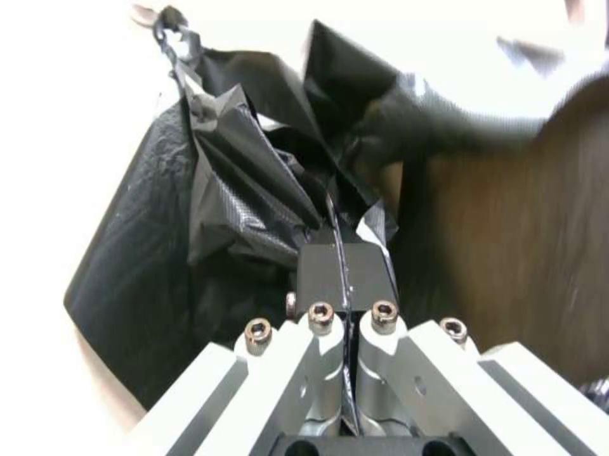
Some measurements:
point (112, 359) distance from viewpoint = 184 mm
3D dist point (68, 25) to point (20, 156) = 71 mm
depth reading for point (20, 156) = 184 mm
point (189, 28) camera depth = 227 mm
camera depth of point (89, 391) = 207 mm
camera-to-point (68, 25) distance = 199 mm
